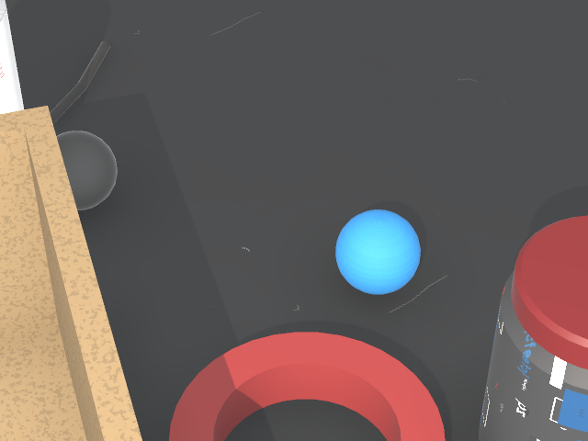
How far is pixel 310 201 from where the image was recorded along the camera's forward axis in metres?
0.66

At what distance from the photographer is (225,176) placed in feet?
2.21

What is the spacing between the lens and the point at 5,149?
518 mm

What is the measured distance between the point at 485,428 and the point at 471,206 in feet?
0.53

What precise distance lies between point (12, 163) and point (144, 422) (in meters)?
0.12

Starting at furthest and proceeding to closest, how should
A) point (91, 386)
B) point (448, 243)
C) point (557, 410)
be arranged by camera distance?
point (448, 243)
point (557, 410)
point (91, 386)

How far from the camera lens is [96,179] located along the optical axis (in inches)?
24.87

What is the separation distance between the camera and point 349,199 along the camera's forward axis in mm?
662

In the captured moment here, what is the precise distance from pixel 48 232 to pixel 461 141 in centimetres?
27.9

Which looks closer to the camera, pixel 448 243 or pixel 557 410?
pixel 557 410

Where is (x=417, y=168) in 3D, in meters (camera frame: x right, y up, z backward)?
(0.065, 0.027, -0.680)

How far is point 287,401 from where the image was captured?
56.6cm

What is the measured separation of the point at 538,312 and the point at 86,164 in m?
0.26

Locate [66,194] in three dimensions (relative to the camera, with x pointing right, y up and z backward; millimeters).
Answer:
(-85, 10, -485)

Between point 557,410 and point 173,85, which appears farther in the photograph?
point 173,85

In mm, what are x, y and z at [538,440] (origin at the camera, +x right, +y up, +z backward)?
(93, -84, -491)

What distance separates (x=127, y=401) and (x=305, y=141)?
305mm

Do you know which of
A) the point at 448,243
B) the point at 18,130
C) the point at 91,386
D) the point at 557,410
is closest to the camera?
the point at 91,386

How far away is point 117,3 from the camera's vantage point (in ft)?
2.60

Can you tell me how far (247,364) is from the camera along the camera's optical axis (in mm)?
550

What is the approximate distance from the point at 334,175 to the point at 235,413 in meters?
0.17

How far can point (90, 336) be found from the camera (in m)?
0.43

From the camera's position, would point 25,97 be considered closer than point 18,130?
No
